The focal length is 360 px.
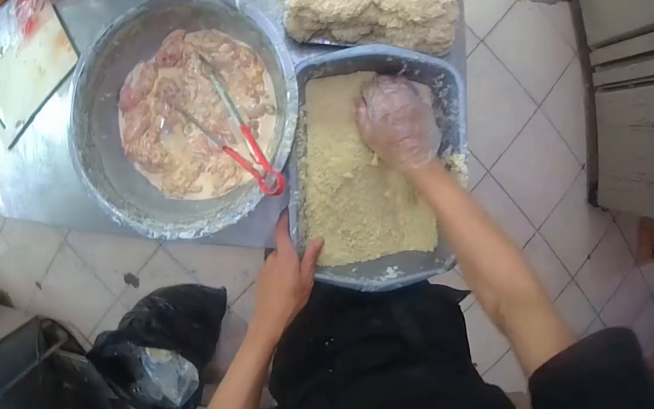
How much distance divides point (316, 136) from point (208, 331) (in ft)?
3.28

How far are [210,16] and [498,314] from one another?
58.5 centimetres

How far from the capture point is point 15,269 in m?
1.39

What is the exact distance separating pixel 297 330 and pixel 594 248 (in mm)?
1612

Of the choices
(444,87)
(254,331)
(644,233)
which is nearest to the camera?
(254,331)

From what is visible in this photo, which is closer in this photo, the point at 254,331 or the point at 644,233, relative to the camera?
the point at 254,331

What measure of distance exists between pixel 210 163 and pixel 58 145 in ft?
1.19

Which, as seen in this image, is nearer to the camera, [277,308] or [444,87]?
[277,308]

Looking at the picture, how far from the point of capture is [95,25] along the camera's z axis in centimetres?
55.8

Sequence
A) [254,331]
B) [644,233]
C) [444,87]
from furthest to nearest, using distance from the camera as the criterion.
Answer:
[644,233] → [444,87] → [254,331]

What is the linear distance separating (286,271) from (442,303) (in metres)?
0.25

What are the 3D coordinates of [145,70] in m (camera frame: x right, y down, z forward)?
(-0.319, -0.229, 0.550)

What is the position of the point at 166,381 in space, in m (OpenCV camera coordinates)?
(-0.538, 0.620, 1.054)

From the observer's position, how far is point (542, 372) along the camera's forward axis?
0.782ft

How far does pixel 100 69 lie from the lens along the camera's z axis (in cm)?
48.5

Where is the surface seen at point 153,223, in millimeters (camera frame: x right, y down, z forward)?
(-254, 32, 494)

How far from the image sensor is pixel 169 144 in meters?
0.58

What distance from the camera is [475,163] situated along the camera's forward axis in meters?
1.43

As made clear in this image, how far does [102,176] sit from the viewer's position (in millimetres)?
499

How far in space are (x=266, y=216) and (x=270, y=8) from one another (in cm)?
36.9

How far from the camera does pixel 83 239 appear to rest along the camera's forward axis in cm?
136.8

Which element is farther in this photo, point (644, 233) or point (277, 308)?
point (644, 233)

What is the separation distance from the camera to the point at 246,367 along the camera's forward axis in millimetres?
429
